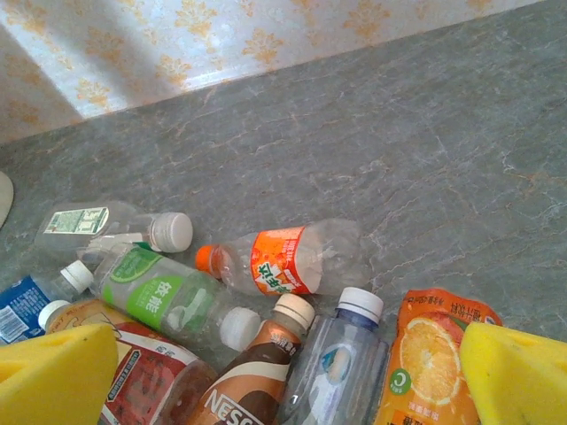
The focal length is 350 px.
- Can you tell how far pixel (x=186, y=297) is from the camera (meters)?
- 0.277 meters
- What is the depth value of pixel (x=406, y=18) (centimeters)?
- 45.0 centimeters
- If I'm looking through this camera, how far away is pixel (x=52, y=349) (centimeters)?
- 7.5 centimeters
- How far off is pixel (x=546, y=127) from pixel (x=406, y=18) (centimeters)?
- 22.8 centimeters
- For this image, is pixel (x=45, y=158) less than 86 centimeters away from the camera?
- yep
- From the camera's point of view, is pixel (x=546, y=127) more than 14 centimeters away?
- yep
